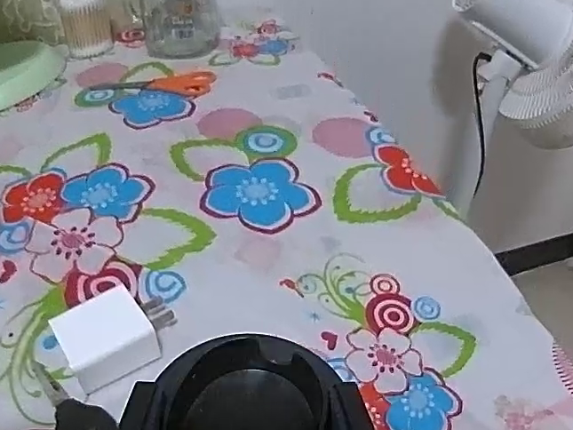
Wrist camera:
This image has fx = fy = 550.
Input: If I drag the white charger plug straight toward the white floor fan, which way does it move in the image, right or left?
Output: right
Input: Which would a vertical shutter slit moving right-to-left across the frame expose first, the white floor fan or the white charger plug?
Output: the white floor fan
Input: A scan reads the image's pixels row by row starting from the bottom. Which does it reach first, the white charger plug or the white floor fan?
Output: the white charger plug
Input: Sorting the white charger plug and the white floor fan by pixel row counted from the top, largest first, which ends up first in the list: the white floor fan or the white charger plug?
Output: the white charger plug
